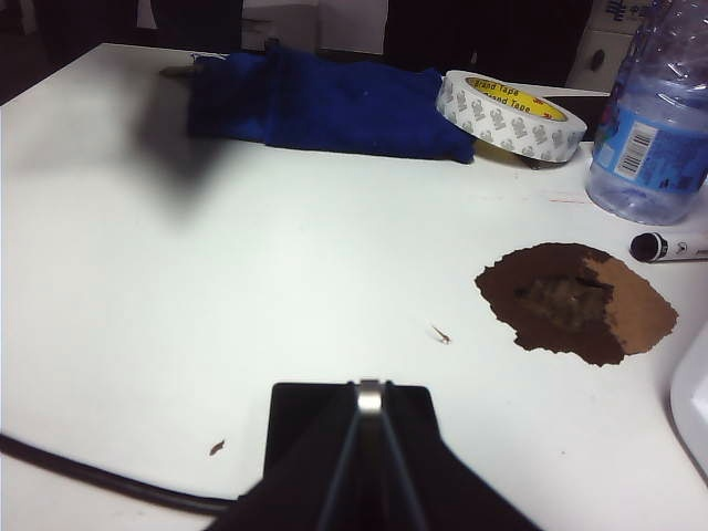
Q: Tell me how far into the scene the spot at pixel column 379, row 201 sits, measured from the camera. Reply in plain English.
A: That's 29.3 cm.
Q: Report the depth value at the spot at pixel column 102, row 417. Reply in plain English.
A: Roughly 16.0 cm.
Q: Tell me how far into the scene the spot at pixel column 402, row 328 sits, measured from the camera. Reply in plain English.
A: Its depth is about 21.4 cm.
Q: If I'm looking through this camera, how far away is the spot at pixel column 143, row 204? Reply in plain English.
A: 25.4 cm.
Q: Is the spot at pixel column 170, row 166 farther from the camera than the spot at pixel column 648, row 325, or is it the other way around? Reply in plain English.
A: My answer is the spot at pixel column 170, row 166.
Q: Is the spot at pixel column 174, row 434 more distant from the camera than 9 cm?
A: yep
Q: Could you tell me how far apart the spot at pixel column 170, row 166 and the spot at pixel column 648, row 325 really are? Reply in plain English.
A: Best guess: 26.6 cm.
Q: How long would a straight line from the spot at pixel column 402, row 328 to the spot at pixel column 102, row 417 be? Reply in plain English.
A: Close to 11.5 cm.
